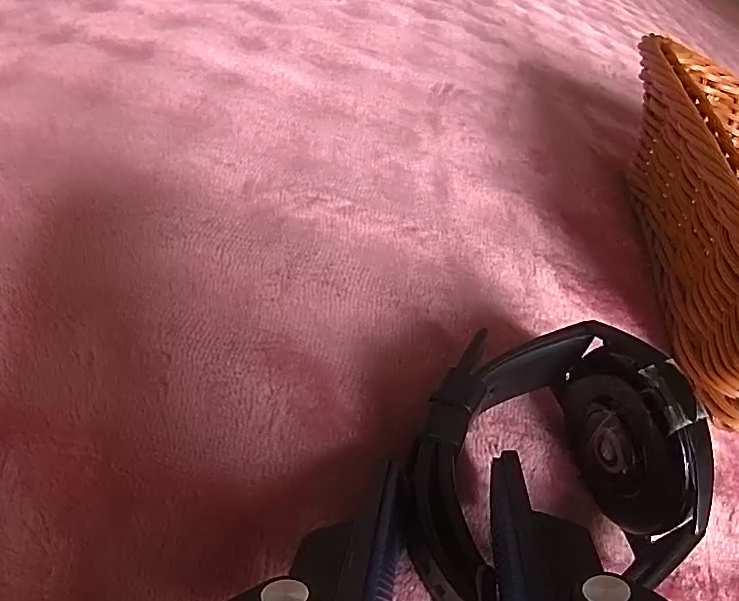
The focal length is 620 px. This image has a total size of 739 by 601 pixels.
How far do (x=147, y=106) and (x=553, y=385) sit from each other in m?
0.146

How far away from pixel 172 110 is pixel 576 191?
0.150 metres

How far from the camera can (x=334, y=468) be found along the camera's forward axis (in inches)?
4.73

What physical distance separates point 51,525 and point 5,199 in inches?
3.45

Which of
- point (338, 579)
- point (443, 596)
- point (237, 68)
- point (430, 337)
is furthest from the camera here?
point (237, 68)

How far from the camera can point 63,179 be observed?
0.149m

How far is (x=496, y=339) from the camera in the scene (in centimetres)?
15.9

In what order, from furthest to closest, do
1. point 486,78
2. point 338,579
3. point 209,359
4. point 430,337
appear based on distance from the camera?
point 486,78 → point 430,337 → point 209,359 → point 338,579

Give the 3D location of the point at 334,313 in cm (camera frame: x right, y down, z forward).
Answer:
(-0.8, 0.3, 14.8)

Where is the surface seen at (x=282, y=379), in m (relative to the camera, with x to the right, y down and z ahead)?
(-0.019, 0.017, 0.130)

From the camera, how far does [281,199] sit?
0.169m

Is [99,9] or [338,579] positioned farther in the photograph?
[99,9]

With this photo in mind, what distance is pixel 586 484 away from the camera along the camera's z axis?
5.15 inches

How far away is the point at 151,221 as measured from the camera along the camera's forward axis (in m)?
0.149

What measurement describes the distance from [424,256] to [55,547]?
0.120m

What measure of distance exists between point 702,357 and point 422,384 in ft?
0.287

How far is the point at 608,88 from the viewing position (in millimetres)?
321

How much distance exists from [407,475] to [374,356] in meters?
0.035

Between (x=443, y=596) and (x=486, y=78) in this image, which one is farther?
(x=486, y=78)

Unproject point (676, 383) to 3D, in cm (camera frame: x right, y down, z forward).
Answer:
(6.1, 1.6, 11.1)

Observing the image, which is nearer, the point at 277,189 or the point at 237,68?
the point at 277,189

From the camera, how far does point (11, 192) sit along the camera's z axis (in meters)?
0.141

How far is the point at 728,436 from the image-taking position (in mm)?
165
